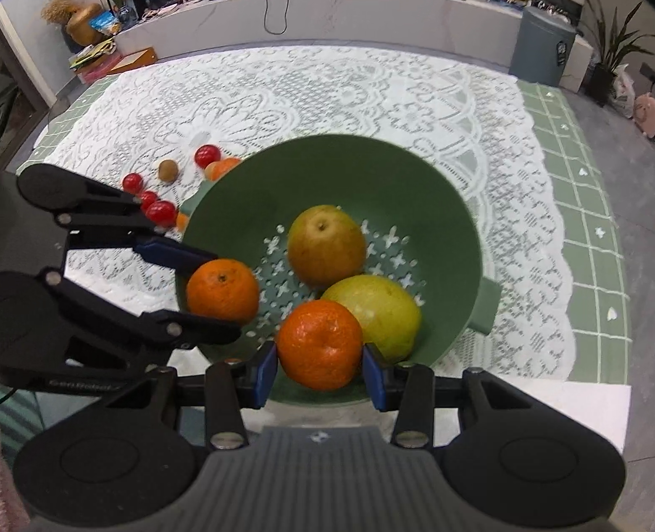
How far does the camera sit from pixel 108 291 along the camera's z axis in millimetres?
282

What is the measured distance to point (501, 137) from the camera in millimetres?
336

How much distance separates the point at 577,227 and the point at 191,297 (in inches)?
14.79

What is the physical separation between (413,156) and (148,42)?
2149mm

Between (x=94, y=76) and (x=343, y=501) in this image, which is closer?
(x=343, y=501)

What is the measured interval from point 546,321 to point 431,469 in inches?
10.22

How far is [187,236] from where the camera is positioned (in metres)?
0.203

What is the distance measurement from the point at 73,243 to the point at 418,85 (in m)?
0.455

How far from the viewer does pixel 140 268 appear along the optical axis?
0.954 ft

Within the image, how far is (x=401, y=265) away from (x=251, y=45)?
5.596 ft

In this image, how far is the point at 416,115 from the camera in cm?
35.8

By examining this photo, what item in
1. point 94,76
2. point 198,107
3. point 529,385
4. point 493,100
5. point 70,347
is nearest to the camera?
point 70,347

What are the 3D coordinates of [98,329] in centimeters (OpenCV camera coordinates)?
(-9.7, 2.6, 10.6)

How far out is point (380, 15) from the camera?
111.5cm

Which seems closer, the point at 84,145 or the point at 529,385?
the point at 529,385

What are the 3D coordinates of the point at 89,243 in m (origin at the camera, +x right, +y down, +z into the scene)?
(-0.127, -0.013, 0.133)

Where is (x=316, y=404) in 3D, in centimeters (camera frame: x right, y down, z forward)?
(-0.6, 7.1, 15.1)

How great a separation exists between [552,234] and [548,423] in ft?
0.966

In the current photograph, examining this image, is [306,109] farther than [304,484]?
Yes

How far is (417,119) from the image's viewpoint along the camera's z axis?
0.355 meters

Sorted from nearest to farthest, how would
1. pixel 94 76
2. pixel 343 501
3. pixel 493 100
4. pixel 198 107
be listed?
pixel 343 501 < pixel 493 100 < pixel 198 107 < pixel 94 76

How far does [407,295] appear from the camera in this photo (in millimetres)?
195

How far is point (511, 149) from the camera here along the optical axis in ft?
1.065
